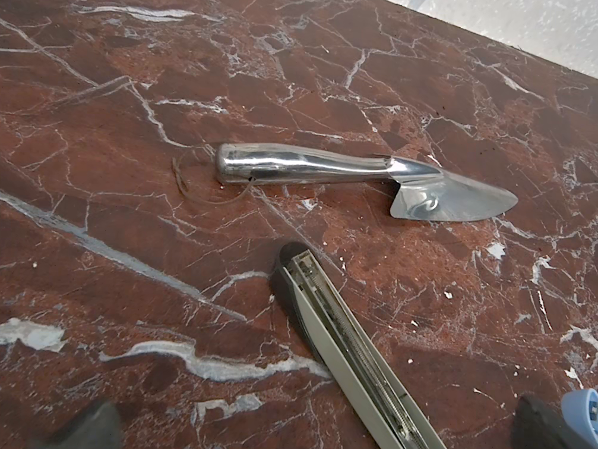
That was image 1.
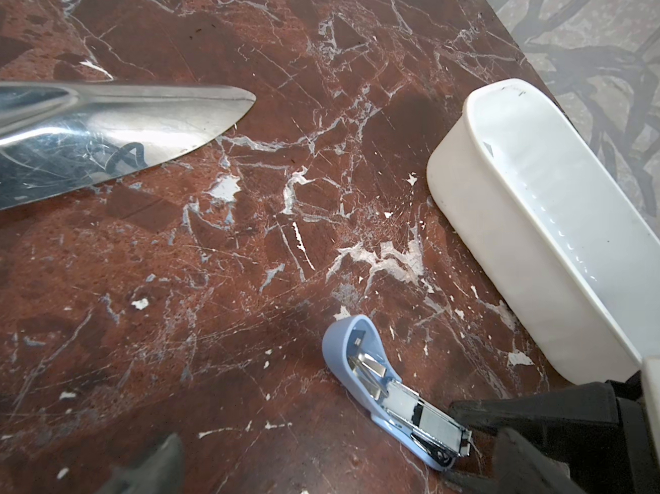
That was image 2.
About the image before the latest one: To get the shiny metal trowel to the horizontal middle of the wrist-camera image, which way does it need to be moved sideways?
Left
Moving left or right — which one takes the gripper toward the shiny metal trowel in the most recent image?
Left
